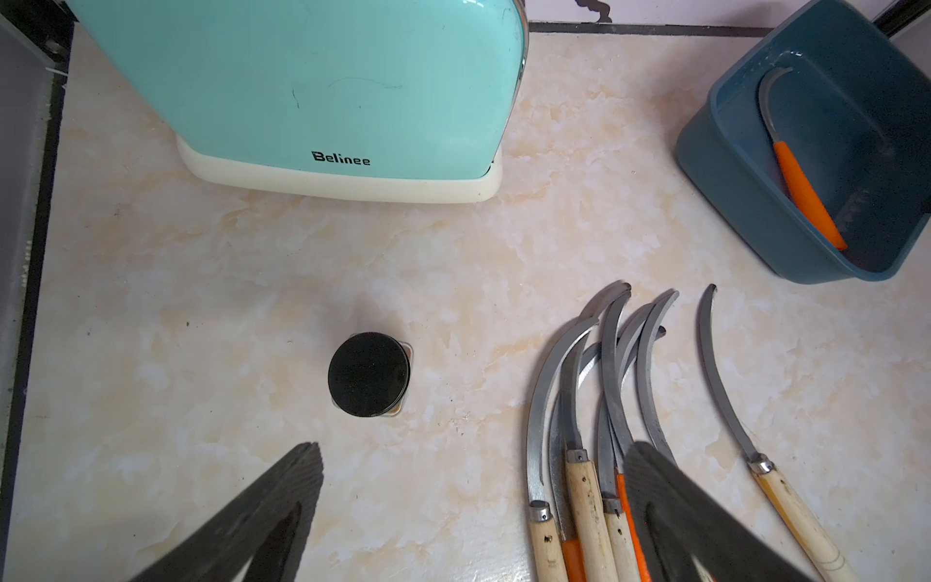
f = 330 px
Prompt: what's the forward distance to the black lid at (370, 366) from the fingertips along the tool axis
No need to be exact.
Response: 0.07 m

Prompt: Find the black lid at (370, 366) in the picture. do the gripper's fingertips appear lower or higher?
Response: Lower

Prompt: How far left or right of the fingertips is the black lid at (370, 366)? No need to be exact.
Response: Left 0.05 m

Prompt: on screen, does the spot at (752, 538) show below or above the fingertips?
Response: Below

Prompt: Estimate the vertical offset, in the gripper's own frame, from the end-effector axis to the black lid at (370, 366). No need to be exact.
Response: Down 0.03 m

